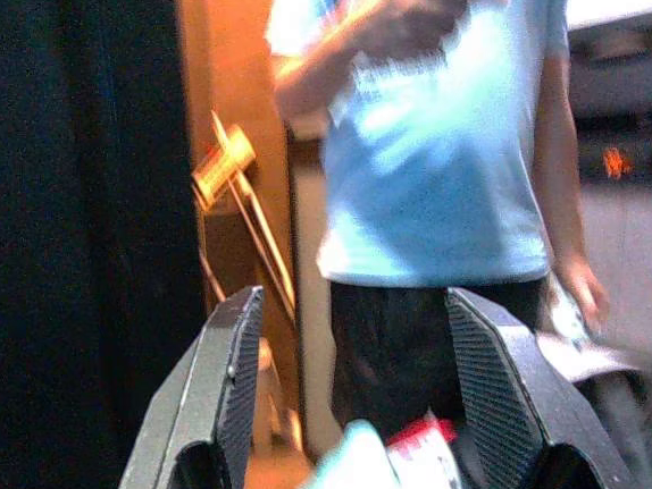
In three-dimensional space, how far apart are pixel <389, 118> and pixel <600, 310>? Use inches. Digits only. 18
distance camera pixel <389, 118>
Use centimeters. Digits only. 61
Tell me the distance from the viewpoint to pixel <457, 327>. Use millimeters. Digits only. 107
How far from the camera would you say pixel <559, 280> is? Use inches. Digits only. 29
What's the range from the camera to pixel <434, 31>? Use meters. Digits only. 0.42
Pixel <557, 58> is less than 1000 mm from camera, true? yes
